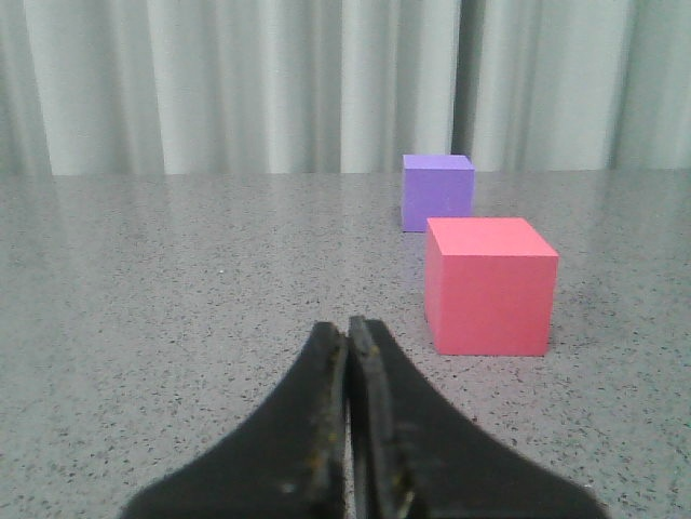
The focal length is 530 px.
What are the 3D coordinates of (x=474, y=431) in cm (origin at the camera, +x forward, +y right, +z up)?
(7.5, 1.8, -2.8)

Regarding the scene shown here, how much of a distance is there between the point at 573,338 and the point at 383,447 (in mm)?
272

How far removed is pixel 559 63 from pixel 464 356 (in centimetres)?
53.2

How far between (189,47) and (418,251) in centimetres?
41.6

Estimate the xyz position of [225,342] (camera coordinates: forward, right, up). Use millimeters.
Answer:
(310, -71, -62)

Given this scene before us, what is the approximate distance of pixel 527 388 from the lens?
26.7 cm

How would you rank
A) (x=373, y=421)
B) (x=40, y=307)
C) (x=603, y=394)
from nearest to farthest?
(x=373, y=421) < (x=603, y=394) < (x=40, y=307)

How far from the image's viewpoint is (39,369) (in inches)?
11.23

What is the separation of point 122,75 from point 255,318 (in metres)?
0.49

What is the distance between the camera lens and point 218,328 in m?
0.32

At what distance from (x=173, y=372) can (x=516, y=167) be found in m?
0.59

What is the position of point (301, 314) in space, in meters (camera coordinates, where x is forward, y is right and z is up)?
(0.340, -0.029, -0.050)

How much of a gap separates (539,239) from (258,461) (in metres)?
0.26

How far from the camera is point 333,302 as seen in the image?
0.36m

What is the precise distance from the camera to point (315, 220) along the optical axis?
1.702 ft

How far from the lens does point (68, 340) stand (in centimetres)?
31.3

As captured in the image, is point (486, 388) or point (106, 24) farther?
point (106, 24)

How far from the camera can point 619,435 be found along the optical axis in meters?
0.24

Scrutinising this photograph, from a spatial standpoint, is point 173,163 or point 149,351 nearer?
point 149,351

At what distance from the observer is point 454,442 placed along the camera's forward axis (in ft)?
0.23

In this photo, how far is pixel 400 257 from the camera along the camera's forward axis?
42.7 cm

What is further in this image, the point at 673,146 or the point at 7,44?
the point at 673,146

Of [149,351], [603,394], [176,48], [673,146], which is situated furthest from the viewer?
[673,146]
